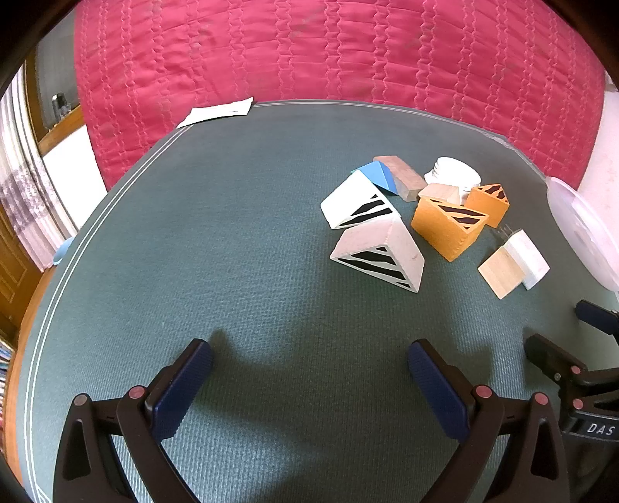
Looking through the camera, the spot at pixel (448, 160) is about 7.7 inches away.
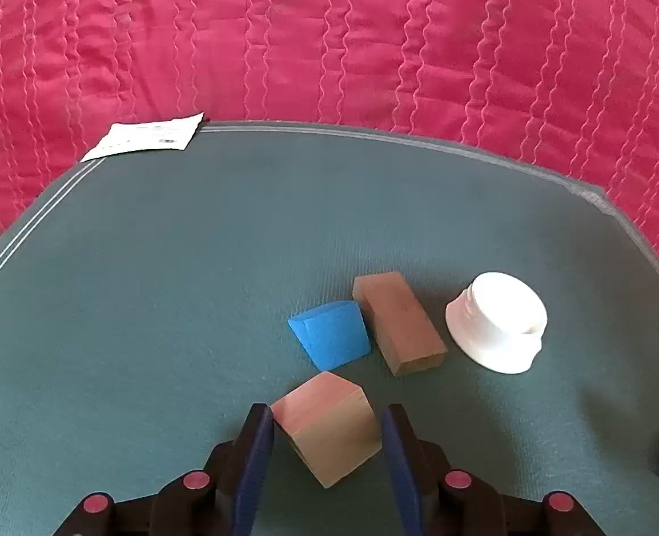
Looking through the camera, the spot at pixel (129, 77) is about 15.7 inches away.
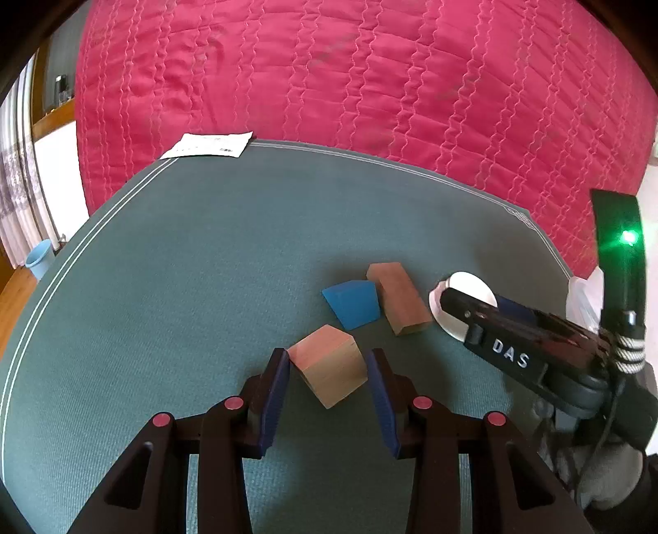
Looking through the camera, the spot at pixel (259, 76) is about 12.6 inches away.
